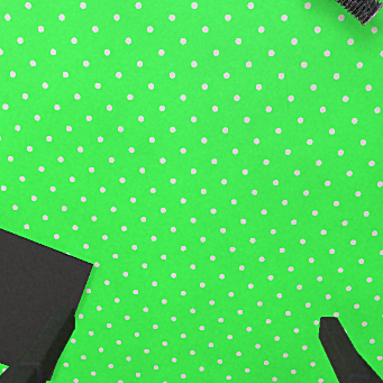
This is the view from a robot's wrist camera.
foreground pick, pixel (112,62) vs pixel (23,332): pixel (112,62)
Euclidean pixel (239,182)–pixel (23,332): 19 centimeters
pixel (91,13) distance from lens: 30 centimeters
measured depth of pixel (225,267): 33 centimeters
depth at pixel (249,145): 31 centimeters
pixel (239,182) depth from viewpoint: 32 centimeters
